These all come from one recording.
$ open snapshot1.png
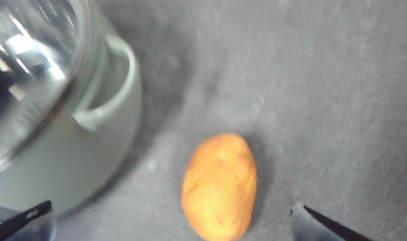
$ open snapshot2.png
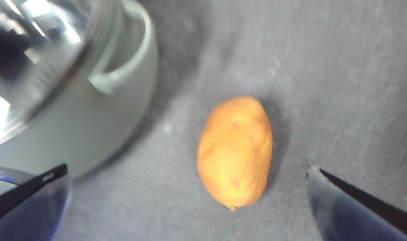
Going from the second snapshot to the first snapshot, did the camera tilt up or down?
up

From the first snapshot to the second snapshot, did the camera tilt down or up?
down

